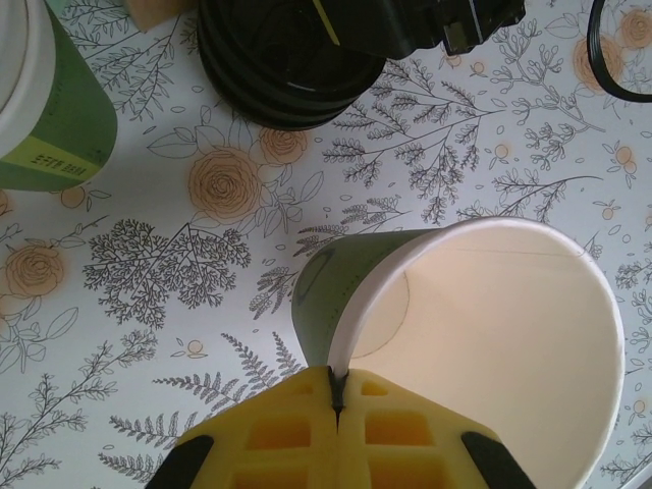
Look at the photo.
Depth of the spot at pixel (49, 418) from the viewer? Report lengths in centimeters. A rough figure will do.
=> 20 cm
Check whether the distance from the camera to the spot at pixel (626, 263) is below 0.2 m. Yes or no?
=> no
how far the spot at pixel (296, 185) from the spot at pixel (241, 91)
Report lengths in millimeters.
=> 58 mm
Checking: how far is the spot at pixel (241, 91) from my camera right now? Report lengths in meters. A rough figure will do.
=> 0.20 m
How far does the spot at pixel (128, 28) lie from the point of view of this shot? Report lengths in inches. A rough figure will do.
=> 8 in
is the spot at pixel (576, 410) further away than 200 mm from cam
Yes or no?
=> no
